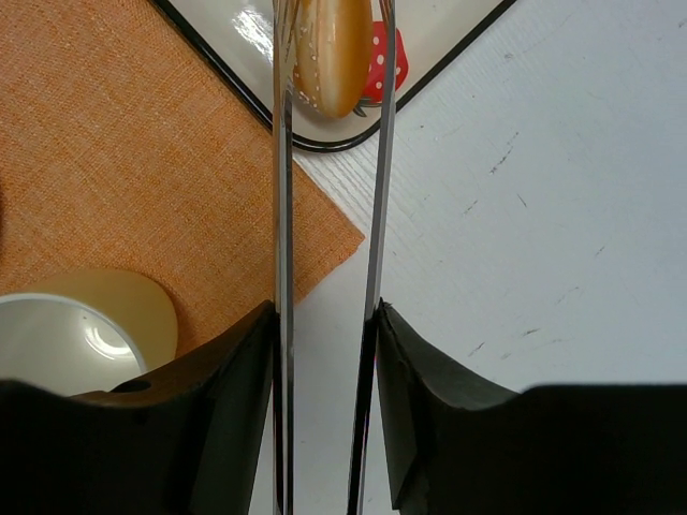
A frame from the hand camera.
Toward the plate at <230, 31>, the yellow cup at <82, 332> must move in the image in this vertical direction: up.
With the yellow cup at <82, 332> as the reference, the plate at <230, 31> lies to the right in the picture.
